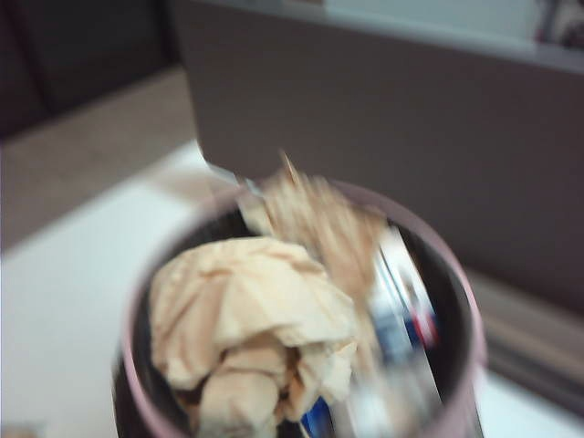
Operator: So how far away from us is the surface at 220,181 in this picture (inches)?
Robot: The camera is 35.3 inches from the surface at 220,181.
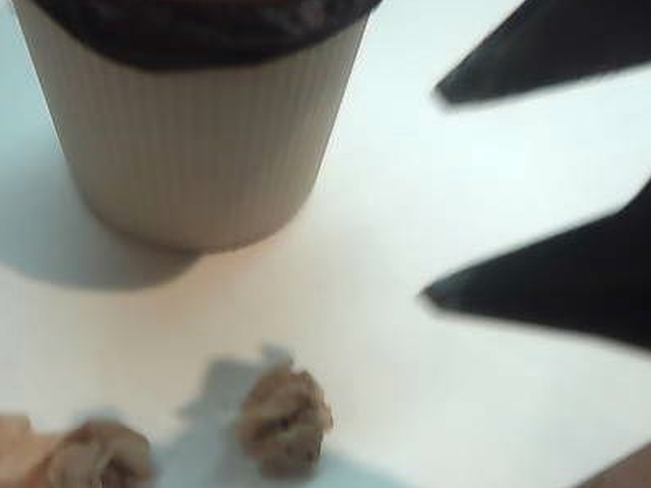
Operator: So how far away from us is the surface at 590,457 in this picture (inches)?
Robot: The camera is 19.2 inches from the surface at 590,457.
